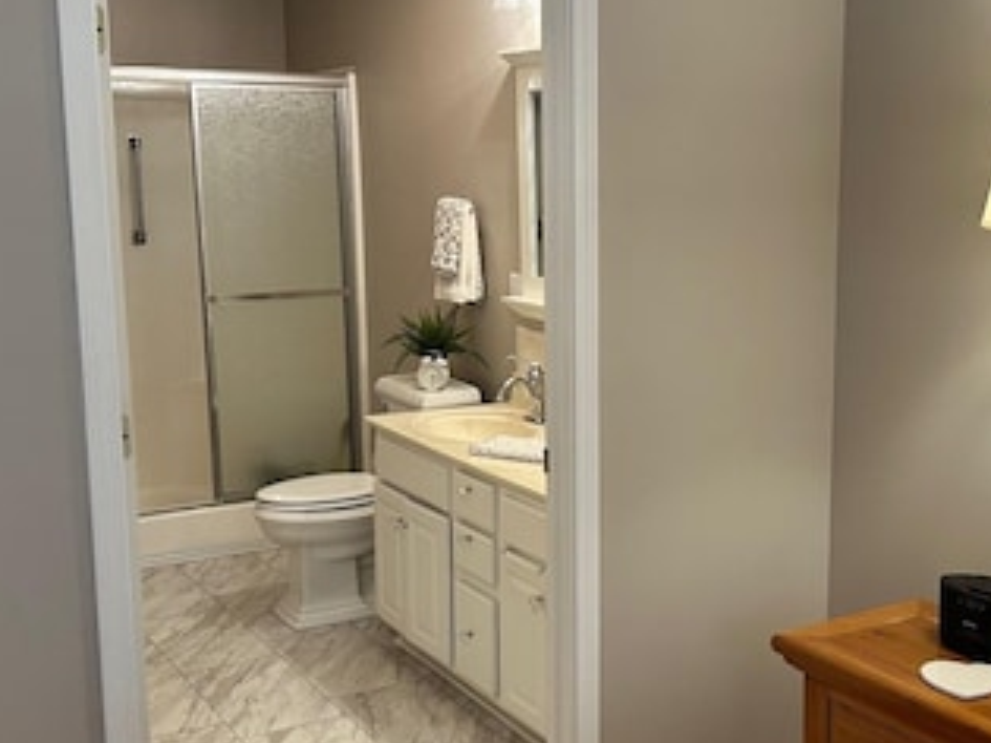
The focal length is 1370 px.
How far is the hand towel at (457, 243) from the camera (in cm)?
484.0
